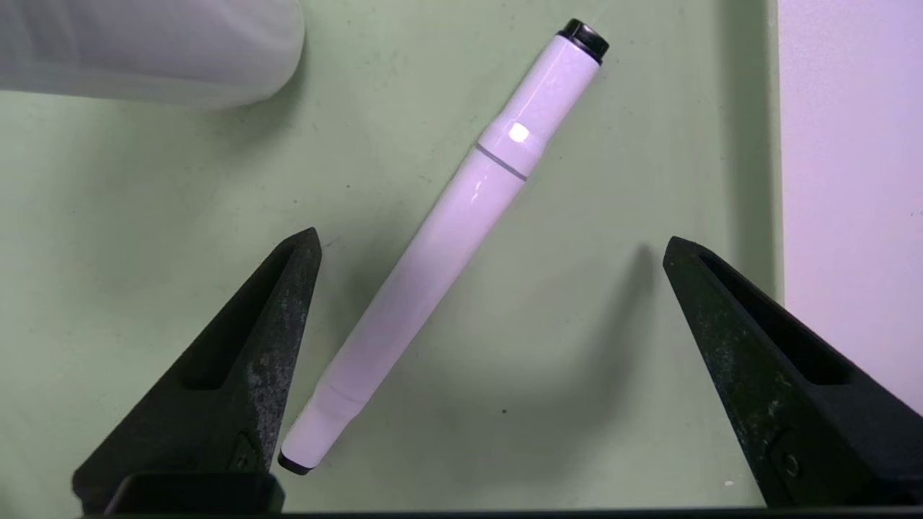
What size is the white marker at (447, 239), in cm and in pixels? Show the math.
True size ≈ 15.2 cm
Endpoints: (290, 470), (591, 29)
Size in the image = sqrt((591 - 290)^2 + (470 - 29)^2) = 534 px
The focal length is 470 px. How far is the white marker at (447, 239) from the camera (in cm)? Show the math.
Depth = focal length * true size / size in the image = 470 * 15.2 / 534 = 13.4 cm
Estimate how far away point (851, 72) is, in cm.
12.4
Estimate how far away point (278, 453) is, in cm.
16.4
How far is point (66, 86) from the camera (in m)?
0.063
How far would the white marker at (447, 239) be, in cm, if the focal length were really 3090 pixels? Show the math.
Depth = focal length * true size / size in the image = 3090 * 15.2 / 534 = 88.0 cm
